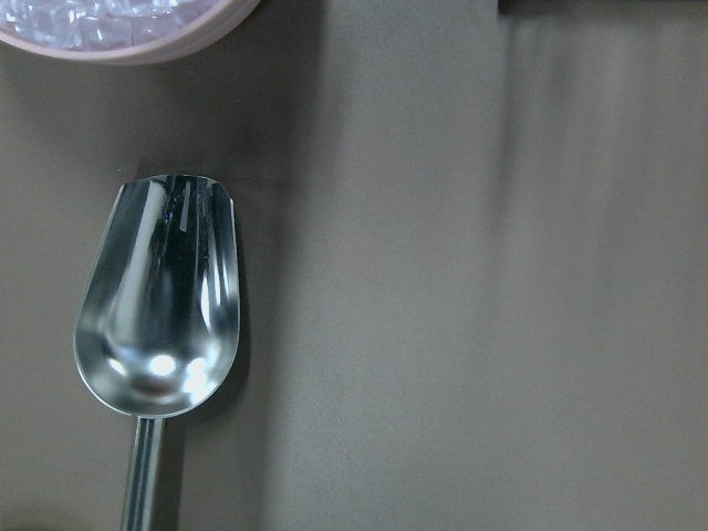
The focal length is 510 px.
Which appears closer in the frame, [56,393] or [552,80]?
[552,80]

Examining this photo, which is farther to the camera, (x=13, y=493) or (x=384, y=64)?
(x=13, y=493)

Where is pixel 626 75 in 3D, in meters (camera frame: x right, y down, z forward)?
(0.170, -0.118, 0.319)

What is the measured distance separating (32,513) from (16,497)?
0.016m

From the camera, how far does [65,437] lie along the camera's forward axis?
34.9cm

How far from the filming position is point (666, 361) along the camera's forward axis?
0.334 metres

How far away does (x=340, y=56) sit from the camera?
0.322 metres

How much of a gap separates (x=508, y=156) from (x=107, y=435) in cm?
32.5

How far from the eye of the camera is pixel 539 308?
33.3 cm

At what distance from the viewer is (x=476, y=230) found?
0.330m

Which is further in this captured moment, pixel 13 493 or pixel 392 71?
pixel 13 493

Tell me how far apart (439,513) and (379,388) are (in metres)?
0.096

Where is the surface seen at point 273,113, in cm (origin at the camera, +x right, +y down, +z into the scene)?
(-5.2, -9.6, 32.6)

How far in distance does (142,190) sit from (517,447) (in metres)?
0.292

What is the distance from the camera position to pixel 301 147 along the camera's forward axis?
0.328m

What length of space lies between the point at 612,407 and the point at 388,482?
15.7cm

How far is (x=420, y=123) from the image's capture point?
32.5 centimetres

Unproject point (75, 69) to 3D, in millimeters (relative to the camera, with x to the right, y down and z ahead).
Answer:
(-179, -125, 326)

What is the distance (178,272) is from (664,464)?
1.118 ft

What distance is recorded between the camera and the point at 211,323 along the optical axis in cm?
31.3

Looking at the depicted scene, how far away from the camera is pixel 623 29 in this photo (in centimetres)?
31.6
